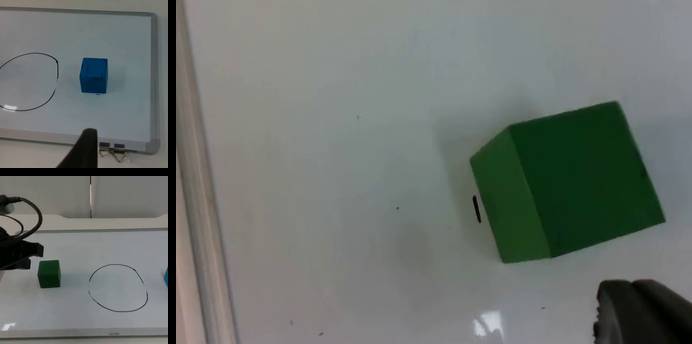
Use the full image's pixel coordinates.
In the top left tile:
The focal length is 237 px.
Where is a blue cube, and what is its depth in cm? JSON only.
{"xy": [94, 75], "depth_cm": 44.2}
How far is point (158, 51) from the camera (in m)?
0.556
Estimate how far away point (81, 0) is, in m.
0.709
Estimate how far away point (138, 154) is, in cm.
39.9
